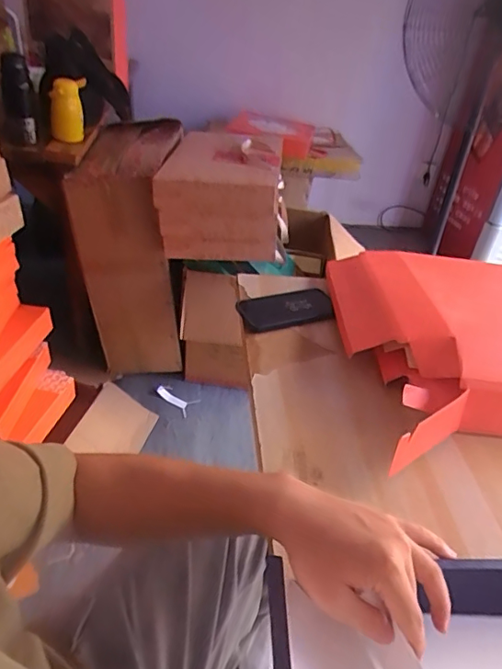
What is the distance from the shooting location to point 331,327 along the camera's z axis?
832mm

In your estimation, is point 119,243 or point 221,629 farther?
point 119,243

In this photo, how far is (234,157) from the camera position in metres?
1.549

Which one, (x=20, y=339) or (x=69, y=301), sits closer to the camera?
(x=20, y=339)

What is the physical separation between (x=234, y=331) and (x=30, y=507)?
1157 millimetres

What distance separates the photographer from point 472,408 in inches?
26.38

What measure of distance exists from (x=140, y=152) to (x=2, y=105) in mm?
406

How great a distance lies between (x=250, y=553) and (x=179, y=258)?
39.07 inches

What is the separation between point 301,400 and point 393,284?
0.955 ft

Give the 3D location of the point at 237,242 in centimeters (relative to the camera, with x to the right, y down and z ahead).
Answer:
(-3.8, -26.2, 146.6)

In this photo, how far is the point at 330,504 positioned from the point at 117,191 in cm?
117.7

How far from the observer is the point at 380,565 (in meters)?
0.395

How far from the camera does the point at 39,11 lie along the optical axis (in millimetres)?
1843

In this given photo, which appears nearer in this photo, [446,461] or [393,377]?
[446,461]

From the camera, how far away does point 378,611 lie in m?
0.408

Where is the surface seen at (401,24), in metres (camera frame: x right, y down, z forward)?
(0.603, -1.246, 2.077)

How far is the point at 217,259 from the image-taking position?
1536 millimetres

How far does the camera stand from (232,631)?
27.76 inches

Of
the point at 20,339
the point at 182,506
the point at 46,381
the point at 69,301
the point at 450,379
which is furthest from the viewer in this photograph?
the point at 69,301

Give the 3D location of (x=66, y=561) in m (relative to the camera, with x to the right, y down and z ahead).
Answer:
(-0.482, 0.595, 1.352)

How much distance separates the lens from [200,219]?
1.425 metres

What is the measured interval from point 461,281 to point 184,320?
91.0 centimetres

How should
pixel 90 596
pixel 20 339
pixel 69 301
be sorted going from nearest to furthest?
pixel 90 596, pixel 20 339, pixel 69 301
